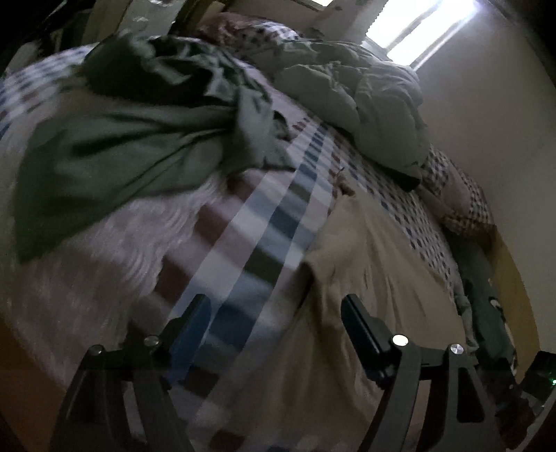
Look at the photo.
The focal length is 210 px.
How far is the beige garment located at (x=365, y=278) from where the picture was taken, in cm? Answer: 18.2 centimeters
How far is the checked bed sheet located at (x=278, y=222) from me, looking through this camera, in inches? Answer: 7.0 inches
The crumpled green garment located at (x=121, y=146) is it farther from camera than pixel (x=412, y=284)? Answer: No
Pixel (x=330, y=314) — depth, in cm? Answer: 14.4 centimeters
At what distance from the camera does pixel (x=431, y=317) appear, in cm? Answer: 22.7 centimeters
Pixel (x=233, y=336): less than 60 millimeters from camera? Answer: No
